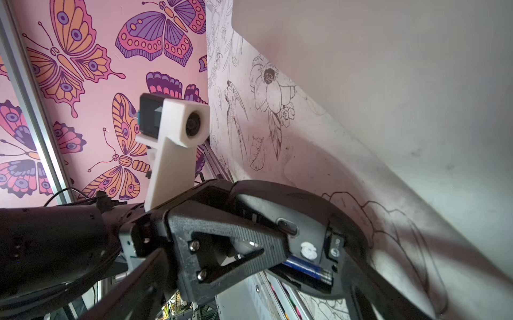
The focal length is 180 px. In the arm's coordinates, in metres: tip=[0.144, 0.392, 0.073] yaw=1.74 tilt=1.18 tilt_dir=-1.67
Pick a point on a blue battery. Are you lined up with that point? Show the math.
Blue battery: pixel (294, 262)
Spot straight below the gripper: (300, 244)
Gap right in the image ≈ -0.005 m
Gap up in the image ≈ -0.016 m
Image right, in the arm's axes = (cos(yaw), sin(yaw)) = (cos(1.74), sin(1.74)) = (-0.168, 0.986)
Image up, in the arm's axes = (-sin(yaw), cos(yaw)) = (-0.986, -0.168)
Move = gap right * image right + gap up * image up = -0.005 * (-0.168, 0.986) + (-0.016) * (-0.986, -0.168) = (0.017, -0.002) m
Goal = tip + move = (0.144, 0.392) + (0.017, -0.002) = (0.161, 0.390) m
Length of the move = sqrt(0.017^2 + (-0.002)^2) = 0.017 m
Lined up (within 0.02 m)? 0.017 < 0.02, so yes
